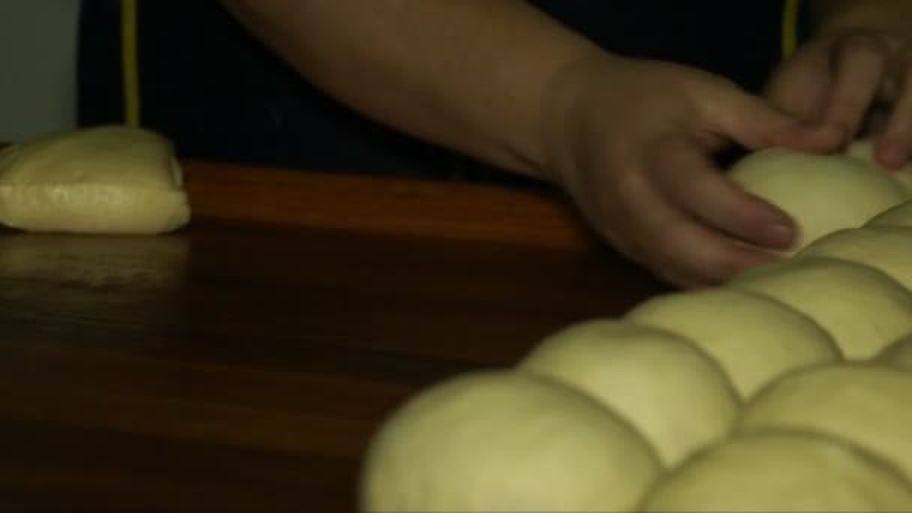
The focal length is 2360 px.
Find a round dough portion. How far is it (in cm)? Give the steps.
Location: (644, 381)
Edges: (546, 338), (734, 422)
Span in the image = √((734 - 546)² + (422 - 338)²) = 206 px
Actual span ≈ 9.0 cm
Depth = focal length × actual span / span in the image = 2360 × 9.0 / 206 = 103.1 cm
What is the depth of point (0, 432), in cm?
125.1
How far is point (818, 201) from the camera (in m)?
1.370
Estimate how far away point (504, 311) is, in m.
1.496
